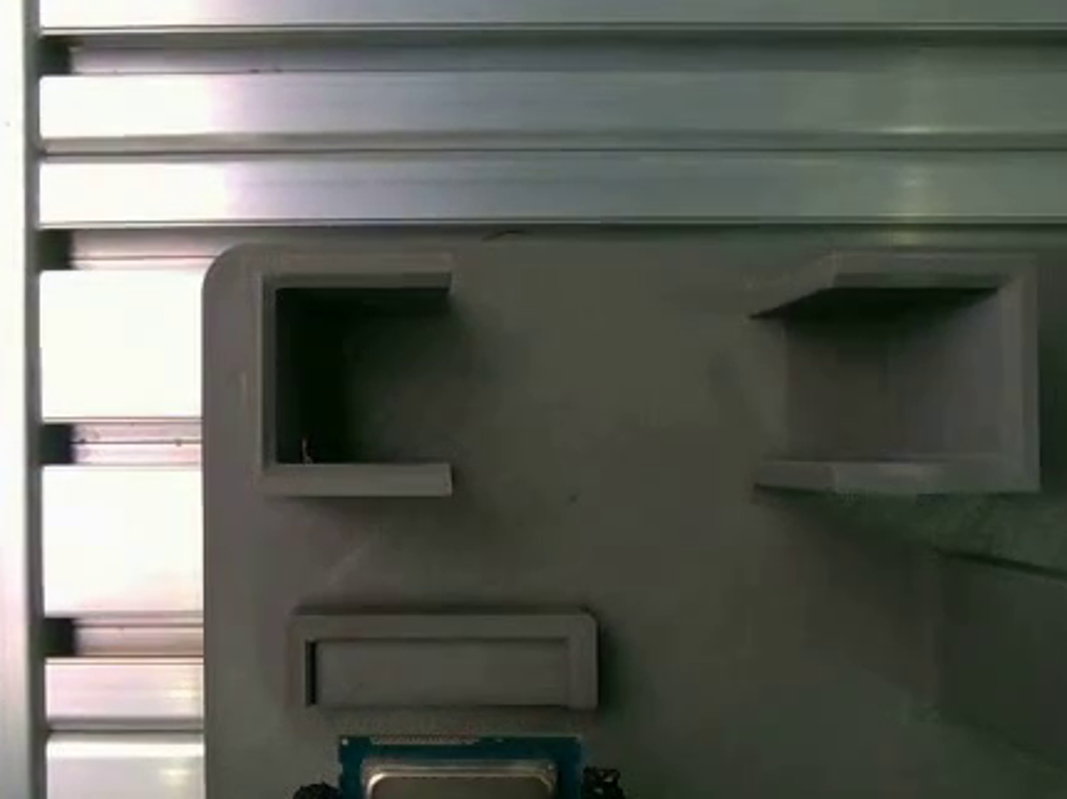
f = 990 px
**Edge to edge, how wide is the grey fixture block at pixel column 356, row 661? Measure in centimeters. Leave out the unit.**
1.7

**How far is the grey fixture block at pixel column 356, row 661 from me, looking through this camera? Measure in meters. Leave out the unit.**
0.186

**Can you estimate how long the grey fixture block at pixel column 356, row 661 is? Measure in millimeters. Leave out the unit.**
57

